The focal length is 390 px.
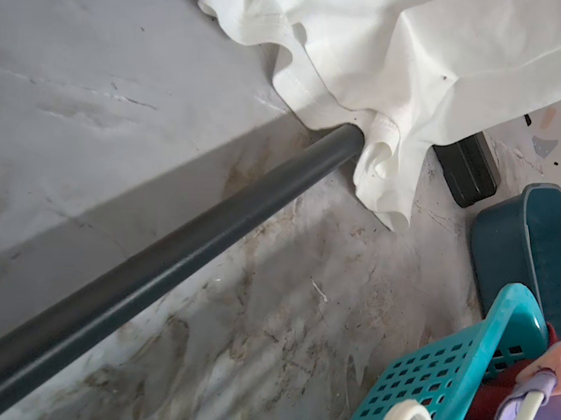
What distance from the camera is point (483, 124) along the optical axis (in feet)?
1.007

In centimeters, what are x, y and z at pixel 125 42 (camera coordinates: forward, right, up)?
(22.7, -6.7, 7.1)

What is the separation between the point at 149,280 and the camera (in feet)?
0.569

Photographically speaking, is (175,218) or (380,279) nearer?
(175,218)

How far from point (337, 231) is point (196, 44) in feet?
0.416

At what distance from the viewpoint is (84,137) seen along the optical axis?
0.204 meters

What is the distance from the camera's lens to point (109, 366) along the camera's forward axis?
7.18 inches

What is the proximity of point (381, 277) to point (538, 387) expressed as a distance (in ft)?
0.469

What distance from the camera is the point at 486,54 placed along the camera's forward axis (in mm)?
265

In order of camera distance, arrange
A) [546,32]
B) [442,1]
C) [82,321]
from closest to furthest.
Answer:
[82,321] < [546,32] < [442,1]

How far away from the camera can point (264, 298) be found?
0.230 m

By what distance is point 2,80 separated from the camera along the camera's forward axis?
0.195 m

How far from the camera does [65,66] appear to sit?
209 millimetres

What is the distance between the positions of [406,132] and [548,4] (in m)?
0.108

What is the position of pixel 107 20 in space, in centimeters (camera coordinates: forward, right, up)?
(22.5, -7.4, 7.9)

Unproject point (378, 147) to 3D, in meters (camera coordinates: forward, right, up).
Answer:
(0.252, 0.063, 0.037)

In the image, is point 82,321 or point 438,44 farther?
point 438,44

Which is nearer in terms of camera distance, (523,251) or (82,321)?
(82,321)

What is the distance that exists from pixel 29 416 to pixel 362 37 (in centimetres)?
26.9

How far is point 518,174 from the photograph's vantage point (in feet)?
1.618

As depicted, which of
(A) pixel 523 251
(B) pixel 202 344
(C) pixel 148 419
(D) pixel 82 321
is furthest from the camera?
(A) pixel 523 251

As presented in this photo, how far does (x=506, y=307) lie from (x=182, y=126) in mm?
192

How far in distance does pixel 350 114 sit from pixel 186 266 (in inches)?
6.11
